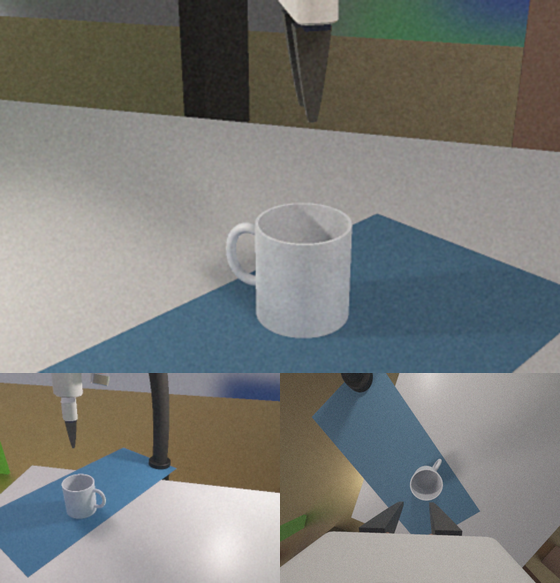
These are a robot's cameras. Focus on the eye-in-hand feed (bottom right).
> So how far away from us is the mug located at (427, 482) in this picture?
36.6 centimetres
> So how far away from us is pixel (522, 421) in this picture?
31.5 centimetres
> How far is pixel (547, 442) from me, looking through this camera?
32.4 centimetres
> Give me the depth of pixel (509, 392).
30.1 centimetres
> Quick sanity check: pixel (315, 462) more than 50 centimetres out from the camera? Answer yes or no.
yes
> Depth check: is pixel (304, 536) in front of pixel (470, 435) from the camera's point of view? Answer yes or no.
no
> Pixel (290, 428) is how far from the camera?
103.5 centimetres
